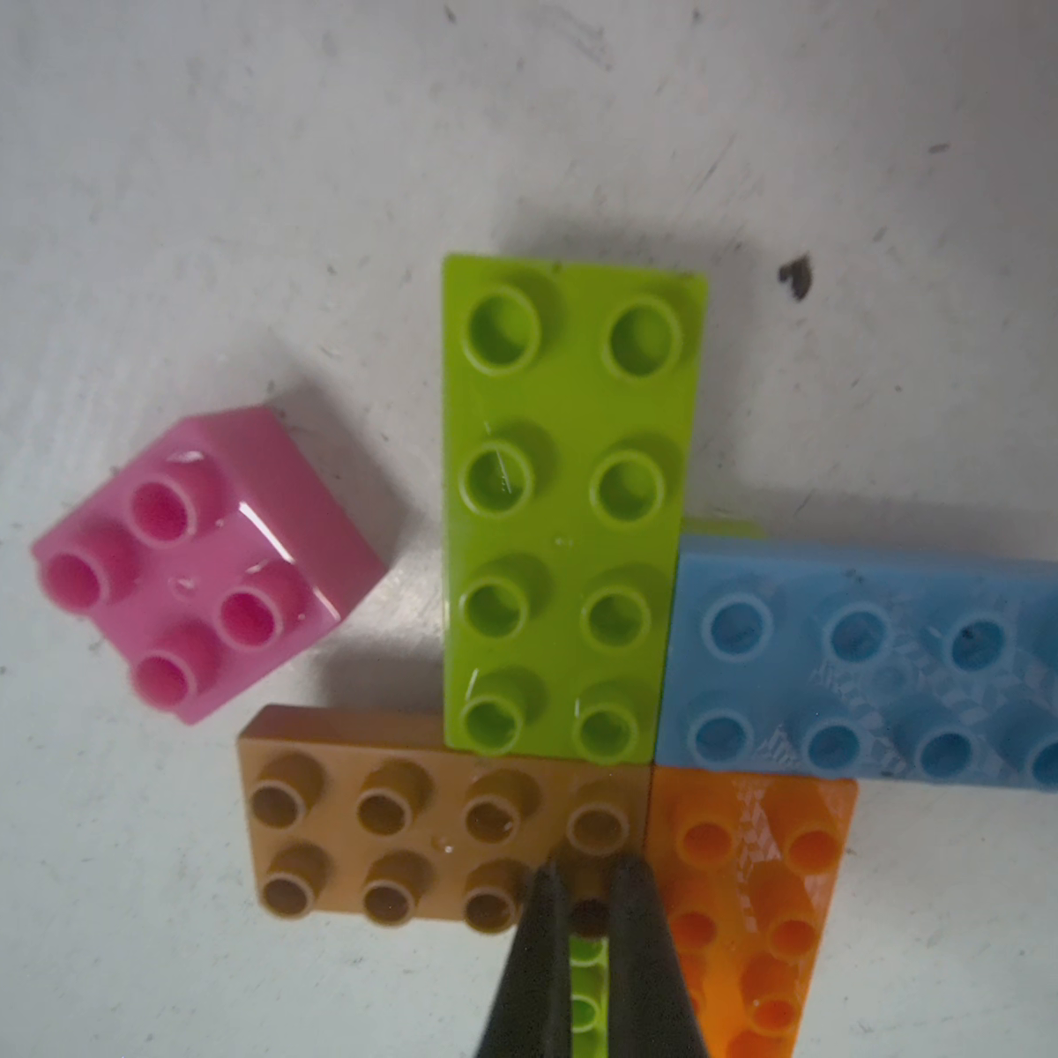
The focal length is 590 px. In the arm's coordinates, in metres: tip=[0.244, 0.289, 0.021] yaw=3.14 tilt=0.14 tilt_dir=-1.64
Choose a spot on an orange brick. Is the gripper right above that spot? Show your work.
Orange brick: at (754, 880)
Going straight down, the gripper lands at: (553, 812)
Offset right in the image ≈ 0.031 m
Offset up in the image ≈ 0.002 m
Image right, in the arm's axes = (cos(yaw), sin(yaw)) = (cos(3.14), sin(3.14)) = (-1.000, 0.002)
Image up, in the arm's axes = (-sin(yaw), cos(yaw)) = (-0.002, -1.000)
Move = offset right · image right + offset up · image up = 0.031 · (-1.000, 0.002) + 0.002 · (-0.002, -1.000) = (-0.031, -0.002) m
Target = tip + move = (0.244, 0.289) + (-0.031, -0.002) = (0.213, 0.287) m
Distance to move = √((-0.031)² + (-0.002)²) = 0.031 m
Lined up (within 0.02 m)? 0.031 ≥ 0.02, so no
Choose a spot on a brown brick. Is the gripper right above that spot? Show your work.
Brown brick: at (433, 823)
Going straight down, the gripper lands at: (553, 812)
Offset right in the image ≈ -0.019 m
Offset up in the image ≈ 0.011 m
Image right, in the arm's axes = (cos(yaw), sin(yaw)) = (cos(3.14), sin(3.14)) = (-1.000, 0.002)
Image up, in the arm's axes = (-sin(yaw), cos(yaw)) = (-0.002, -1.000)
Move = offset right · image right + offset up · image up = -0.019 · (-1.000, 0.002) + 0.011 · (-0.002, -1.000) = (0.019, -0.011) m
Target = tip + move = (0.244, 0.289) + (0.019, -0.011) = (0.263, 0.278) m
Distance to move = √(0.019² + (-0.011)²) = 0.022 m
Lined up (within 0.02 m)? 0.022 ≥ 0.02, so no
